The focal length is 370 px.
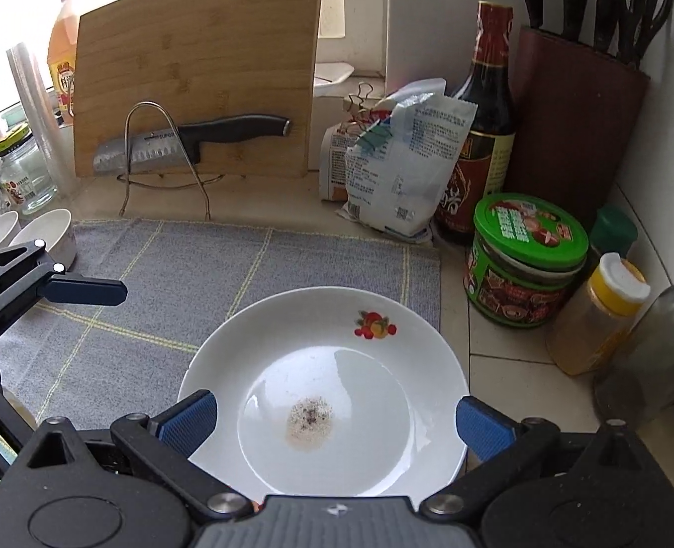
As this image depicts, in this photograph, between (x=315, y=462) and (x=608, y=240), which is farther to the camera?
(x=608, y=240)

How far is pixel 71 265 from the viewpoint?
37.3 centimetres

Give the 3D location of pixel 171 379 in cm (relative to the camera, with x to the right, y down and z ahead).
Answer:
(-13.5, 8.3, 27.1)

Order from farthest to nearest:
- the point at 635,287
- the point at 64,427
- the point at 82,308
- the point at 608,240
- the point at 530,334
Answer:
the point at 82,308 > the point at 530,334 > the point at 608,240 > the point at 635,287 > the point at 64,427

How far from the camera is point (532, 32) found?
229 mm

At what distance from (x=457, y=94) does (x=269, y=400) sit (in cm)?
29.3

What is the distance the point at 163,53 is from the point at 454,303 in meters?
0.419

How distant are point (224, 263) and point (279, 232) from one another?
6.7 centimetres

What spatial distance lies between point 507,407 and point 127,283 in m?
0.376

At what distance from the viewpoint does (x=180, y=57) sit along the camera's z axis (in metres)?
0.342

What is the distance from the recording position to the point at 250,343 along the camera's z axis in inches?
10.09

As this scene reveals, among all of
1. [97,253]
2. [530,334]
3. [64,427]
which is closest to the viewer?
[64,427]

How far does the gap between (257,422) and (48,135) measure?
0.567m

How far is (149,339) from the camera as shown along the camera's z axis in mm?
298

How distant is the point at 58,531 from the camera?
0.114ft

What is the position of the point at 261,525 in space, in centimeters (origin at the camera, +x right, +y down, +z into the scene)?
(-1.2, 3.9, 4.7)

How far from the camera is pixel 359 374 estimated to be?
0.250m

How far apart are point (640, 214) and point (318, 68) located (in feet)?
1.354

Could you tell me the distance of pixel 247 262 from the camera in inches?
14.20

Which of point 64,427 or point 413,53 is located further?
point 413,53

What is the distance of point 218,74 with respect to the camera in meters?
0.345

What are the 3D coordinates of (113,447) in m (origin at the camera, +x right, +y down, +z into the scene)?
(-0.056, 0.042, 0.073)
